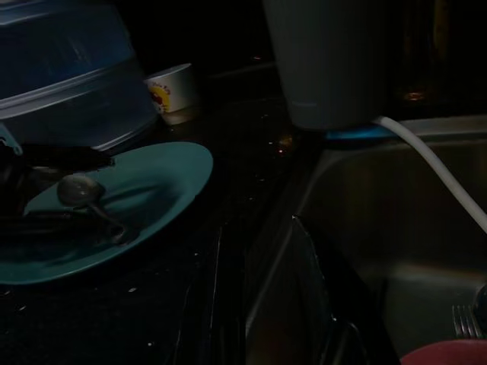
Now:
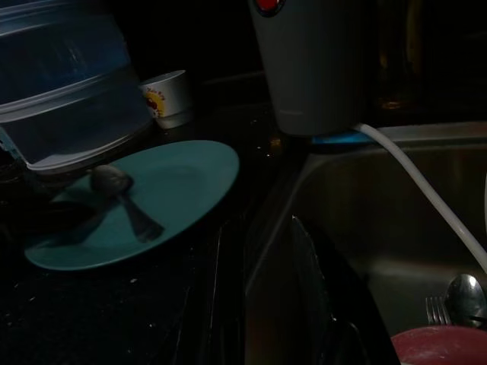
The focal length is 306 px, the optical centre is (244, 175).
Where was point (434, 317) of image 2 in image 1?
[462, 328]
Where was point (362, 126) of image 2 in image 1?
[382, 119]
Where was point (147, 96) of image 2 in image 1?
[152, 90]
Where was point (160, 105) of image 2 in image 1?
[166, 100]
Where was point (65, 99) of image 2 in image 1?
[66, 93]
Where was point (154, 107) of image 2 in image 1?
[160, 102]
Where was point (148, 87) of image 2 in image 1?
[152, 81]
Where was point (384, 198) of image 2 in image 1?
[406, 198]
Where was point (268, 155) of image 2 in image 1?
[280, 151]
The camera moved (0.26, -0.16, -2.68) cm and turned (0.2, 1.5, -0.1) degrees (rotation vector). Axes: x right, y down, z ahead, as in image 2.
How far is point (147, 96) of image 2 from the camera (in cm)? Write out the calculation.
Same point in image 1: (152, 90)
Lens distortion: small
Without the rotation = (152, 90) rotated by (-0.2, -1.5, 0.1) degrees = (143, 90)
Disparity in y = 90 - 96 = -6 px, too small to triangulate
Depth ≈ 53.1 cm
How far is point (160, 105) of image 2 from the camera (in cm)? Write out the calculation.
Same point in image 1: (166, 100)
Lens distortion: small
Without the rotation = (166, 100) rotated by (-0.2, -1.5, 0.1) degrees = (158, 100)
Disparity in y = 100 - 105 = -5 px, too small to triangulate
Depth ≈ 53.2 cm
